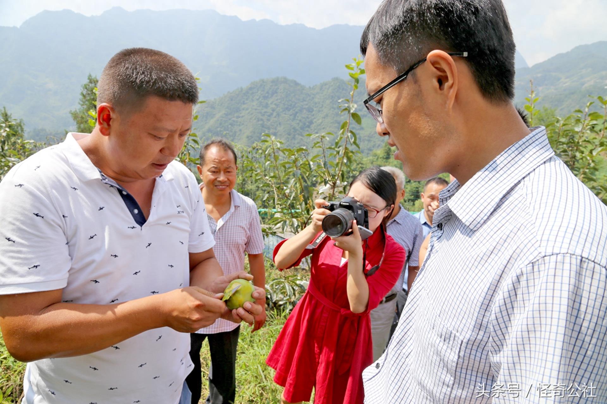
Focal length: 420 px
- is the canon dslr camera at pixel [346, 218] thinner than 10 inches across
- yes
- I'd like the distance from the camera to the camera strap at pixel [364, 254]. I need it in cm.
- 144.7 centimetres
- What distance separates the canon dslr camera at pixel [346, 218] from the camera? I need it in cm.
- 126.7 centimetres
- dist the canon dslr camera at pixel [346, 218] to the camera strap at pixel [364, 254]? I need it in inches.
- 9.3 inches
